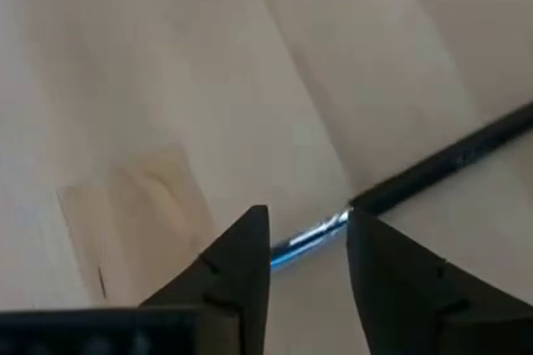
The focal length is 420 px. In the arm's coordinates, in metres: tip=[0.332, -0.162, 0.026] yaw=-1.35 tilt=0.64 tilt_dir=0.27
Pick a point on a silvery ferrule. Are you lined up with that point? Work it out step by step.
Silvery ferrule: at (309, 237)
Where the gripper would land, going straight down: (311, 233)
Error right in the image ~ 0.000 m
Error up in the image ~ -0.001 m
Image right, in the arm's axes = (cos(yaw), sin(yaw)) = (cos(-1.35), sin(-1.35)) = (0.219, -0.976)
Image up, in the arm's axes = (-sin(yaw), cos(yaw)) = (0.976, 0.219)
Move = error right * image right + error up * image up = 0.000 * (0.219, -0.976) + (-0.001) * (0.976, 0.219) = (-0.001, 0.000) m
Target = tip + move = (0.332, -0.162) + (-0.001, 0.000) = (0.331, -0.162) m
Distance to move = sqrt((-0.001)**2 + 0.000**2) = 0.001 m
Lined up (within 0.02 m)? 0.001 < 0.02, so yes
